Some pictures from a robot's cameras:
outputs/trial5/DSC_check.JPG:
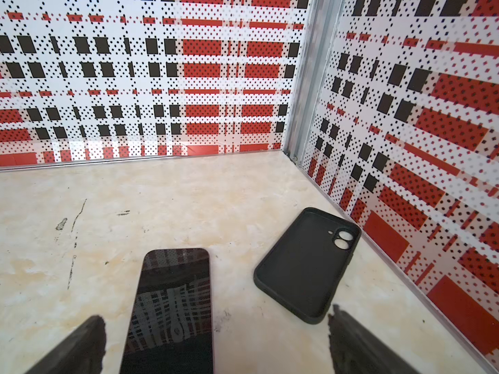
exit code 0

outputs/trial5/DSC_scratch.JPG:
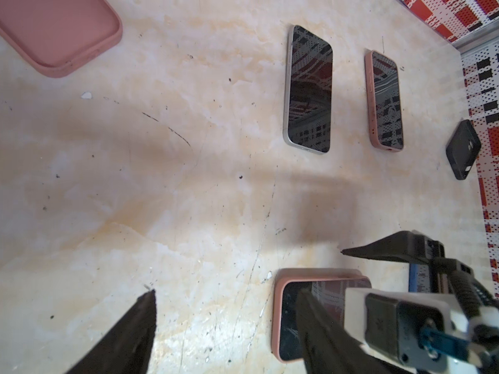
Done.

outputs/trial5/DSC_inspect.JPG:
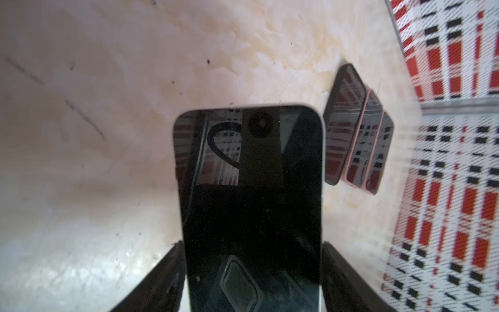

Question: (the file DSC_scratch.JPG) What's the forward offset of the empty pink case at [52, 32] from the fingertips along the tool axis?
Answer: 12.7 centimetres

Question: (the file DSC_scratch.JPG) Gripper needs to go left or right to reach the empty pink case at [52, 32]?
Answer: Left

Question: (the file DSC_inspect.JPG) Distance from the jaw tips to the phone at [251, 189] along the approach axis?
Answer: 0.9 centimetres

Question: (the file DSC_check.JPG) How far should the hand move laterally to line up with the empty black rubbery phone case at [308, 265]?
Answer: Right: 10.0 centimetres

